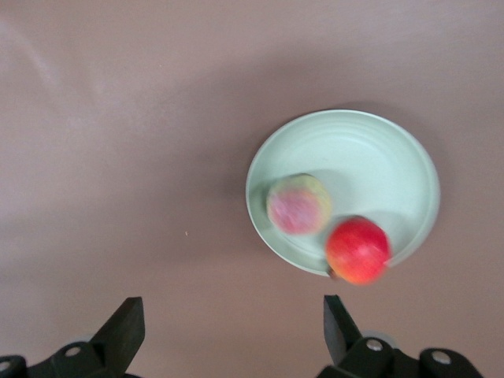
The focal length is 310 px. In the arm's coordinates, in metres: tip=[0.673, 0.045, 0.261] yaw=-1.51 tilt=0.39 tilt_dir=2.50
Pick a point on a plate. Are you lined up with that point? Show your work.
Plate: at (376, 172)
Spot straight below the gripper: (293, 160)
Offset right in the image: about 0.102 m
Offset up in the image: about -0.010 m
Image right, in the arm's axes = (cos(yaw), sin(yaw)) = (cos(-1.51), sin(-1.51)) = (0.061, -0.998)
Image up, in the arm's axes = (-sin(yaw), cos(yaw)) = (0.998, 0.061)
Move = offset right * image right + offset up * image up = 0.102 * (0.061, -0.998) + (-0.010) * (0.998, 0.061) = (-0.004, -0.102) m
Goal = tip + move = (0.673, 0.045) + (-0.004, -0.102) = (0.669, -0.057) m
Length of the move = sqrt((-0.004)^2 + (-0.102)^2) = 0.102 m
Lined up (within 0.02 m)? 0.102 >= 0.02, so no
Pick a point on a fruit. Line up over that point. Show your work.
Fruit: at (357, 247)
Spot straight below the gripper: (293, 160)
Offset right in the image: about 0.085 m
Offset up in the image: about -0.083 m
Image right, in the arm's axes = (cos(yaw), sin(yaw)) = (cos(-1.51), sin(-1.51)) = (0.061, -0.998)
Image up, in the arm's axes = (-sin(yaw), cos(yaw)) = (0.998, 0.061)
Move = offset right * image right + offset up * image up = 0.085 * (0.061, -0.998) + (-0.083) * (0.998, 0.061) = (-0.078, -0.090) m
Goal = tip + move = (0.673, 0.045) + (-0.078, -0.090) = (0.595, -0.045) m
Length of the move = sqrt((-0.078)^2 + (-0.090)^2) = 0.119 m
Lined up before moving (within 0.02 m)? 0.119 >= 0.02, so no
